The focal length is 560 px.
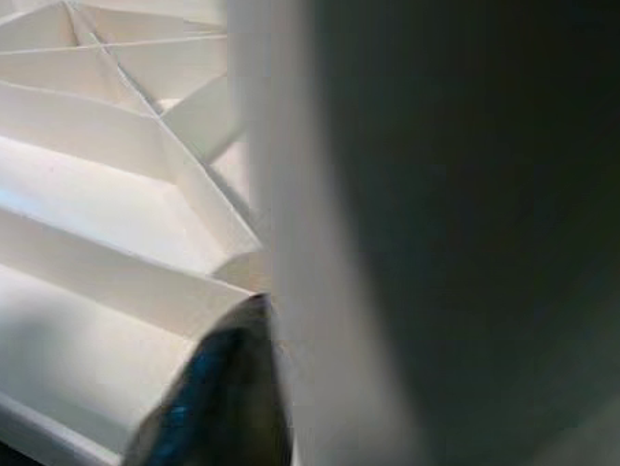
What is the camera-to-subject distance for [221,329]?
3.16 inches

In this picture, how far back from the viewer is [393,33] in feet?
0.190

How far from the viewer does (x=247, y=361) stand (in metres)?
0.066

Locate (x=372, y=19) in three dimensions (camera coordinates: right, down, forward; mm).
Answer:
(6, -21, 55)

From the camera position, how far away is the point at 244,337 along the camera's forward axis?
6.5 centimetres

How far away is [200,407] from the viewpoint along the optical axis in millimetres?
67

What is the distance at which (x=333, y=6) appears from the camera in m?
0.055

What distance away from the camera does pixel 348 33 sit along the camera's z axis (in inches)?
2.32

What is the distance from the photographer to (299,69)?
6.7 cm

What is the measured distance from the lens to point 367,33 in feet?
0.189
